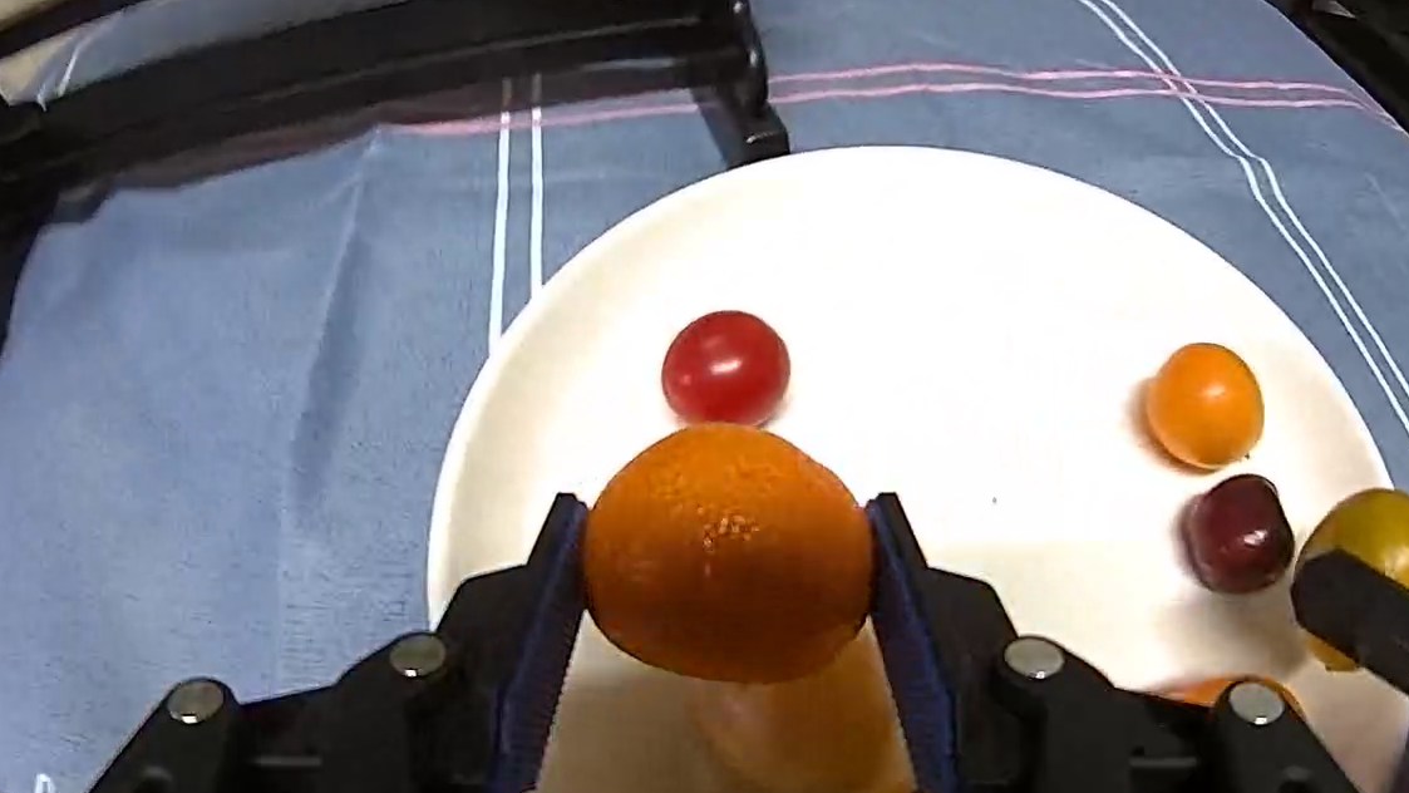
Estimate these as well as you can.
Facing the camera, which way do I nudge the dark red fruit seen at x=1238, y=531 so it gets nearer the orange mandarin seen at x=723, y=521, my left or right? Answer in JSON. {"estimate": "right"}
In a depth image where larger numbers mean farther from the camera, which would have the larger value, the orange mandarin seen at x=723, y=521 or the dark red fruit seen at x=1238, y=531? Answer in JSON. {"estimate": "the dark red fruit"}
